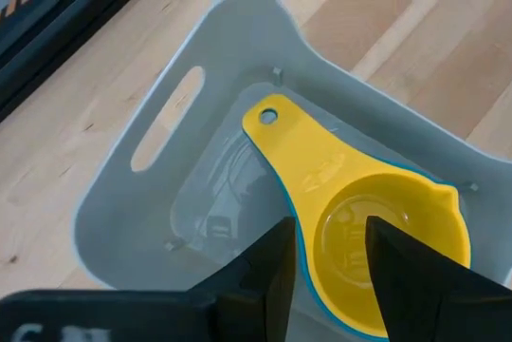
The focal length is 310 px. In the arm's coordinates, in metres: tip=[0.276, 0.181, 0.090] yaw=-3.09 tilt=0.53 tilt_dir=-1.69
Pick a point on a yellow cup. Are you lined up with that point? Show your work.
Yellow cup: at (343, 186)
Where the gripper would land: (315, 227)
Offset right in the picture ≈ 0.014 m
Offset up in the picture ≈ 0.019 m
Picture right, in the arm's axes = (cos(yaw), sin(yaw)) = (cos(-3.09), sin(-3.09)) = (-0.999, -0.052)
Picture up, in the arm's axes = (-sin(yaw), cos(yaw)) = (0.052, -0.999)
Move = offset right · picture right + offset up · picture up = 0.014 · (-0.999, -0.052) + 0.019 · (0.052, -0.999) = (-0.013, -0.020) m
Goal = tip + move = (0.276, 0.181) + (-0.013, -0.020) = (0.263, 0.161) m
Length of the move = √((-0.013)² + (-0.020)²) = 0.024 m
Lined up (within 0.02 m)? 0.024 ≥ 0.02, so no
